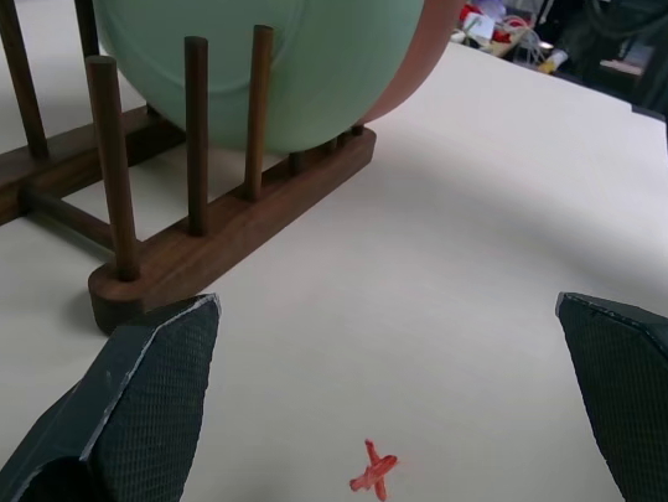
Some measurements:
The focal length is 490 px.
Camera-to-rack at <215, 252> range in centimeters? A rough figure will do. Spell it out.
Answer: twenty-one centimetres
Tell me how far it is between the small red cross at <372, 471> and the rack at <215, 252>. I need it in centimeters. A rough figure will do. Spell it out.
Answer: eleven centimetres
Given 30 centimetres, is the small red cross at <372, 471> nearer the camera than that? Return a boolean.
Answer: true
